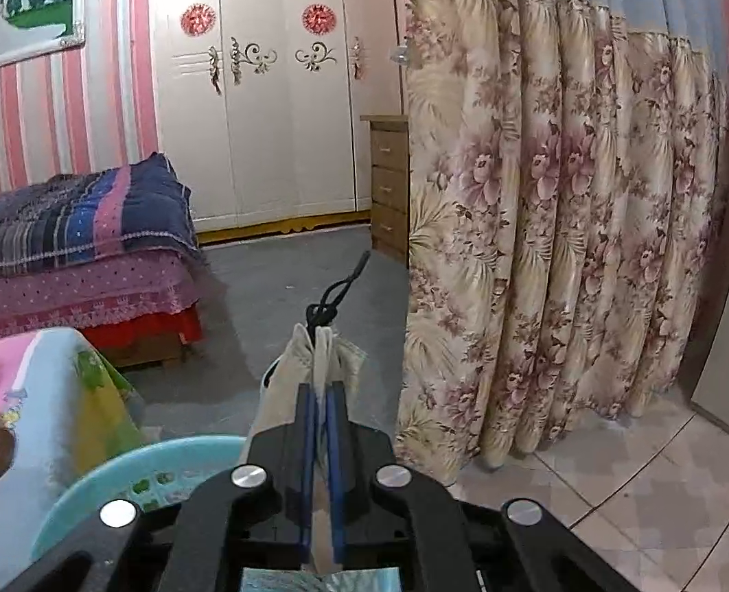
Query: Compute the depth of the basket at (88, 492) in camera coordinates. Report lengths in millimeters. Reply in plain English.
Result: The distance between the lens and the basket at (88, 492) is 250 millimeters.
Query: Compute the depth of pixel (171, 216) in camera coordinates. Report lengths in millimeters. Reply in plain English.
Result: The distance between the lens and pixel (171, 216) is 1134 millimeters.
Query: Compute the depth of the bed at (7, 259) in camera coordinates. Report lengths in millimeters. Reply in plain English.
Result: The distance between the lens and the bed at (7, 259) is 879 millimeters.
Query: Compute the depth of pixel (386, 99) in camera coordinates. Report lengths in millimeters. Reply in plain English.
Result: The distance between the lens and pixel (386, 99) is 2638 millimeters.
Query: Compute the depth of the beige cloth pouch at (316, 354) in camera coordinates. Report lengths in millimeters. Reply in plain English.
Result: The distance between the lens and the beige cloth pouch at (316, 354) is 125 millimeters.
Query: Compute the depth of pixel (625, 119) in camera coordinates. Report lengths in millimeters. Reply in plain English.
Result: The distance between the lens and pixel (625, 119) is 615 millimeters.
